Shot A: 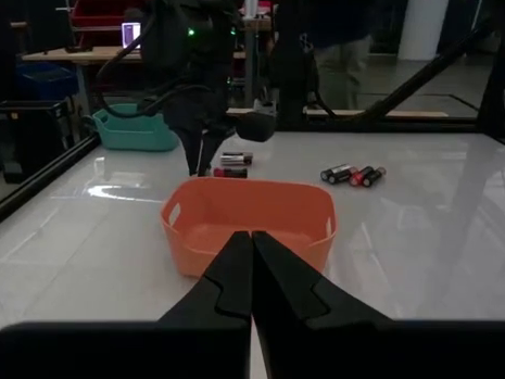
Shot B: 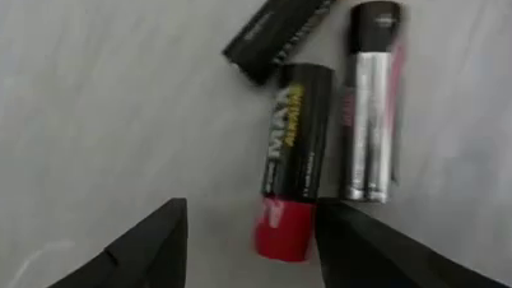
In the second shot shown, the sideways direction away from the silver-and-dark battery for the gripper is left.
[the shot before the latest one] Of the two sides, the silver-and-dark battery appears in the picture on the right.
